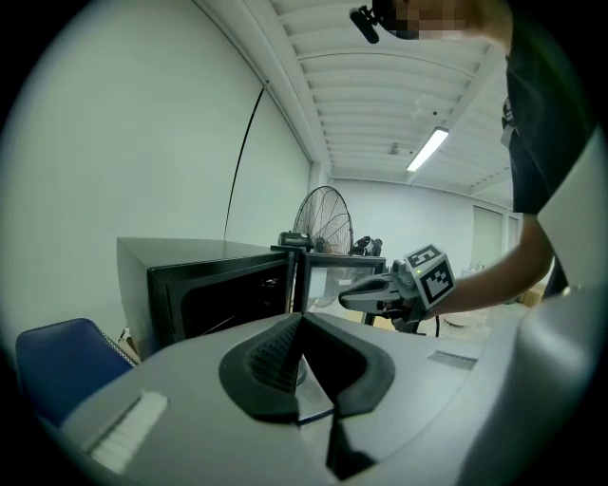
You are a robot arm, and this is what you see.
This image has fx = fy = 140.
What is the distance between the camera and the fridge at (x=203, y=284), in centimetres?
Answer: 15.2 centimetres.
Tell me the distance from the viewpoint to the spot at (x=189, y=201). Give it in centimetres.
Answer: 68.1 centimetres.
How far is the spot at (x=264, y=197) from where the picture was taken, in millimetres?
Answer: 1438 millimetres.
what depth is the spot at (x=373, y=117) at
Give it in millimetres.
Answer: 1575 millimetres.
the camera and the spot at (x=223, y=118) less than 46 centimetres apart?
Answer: No.
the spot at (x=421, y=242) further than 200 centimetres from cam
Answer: Yes.
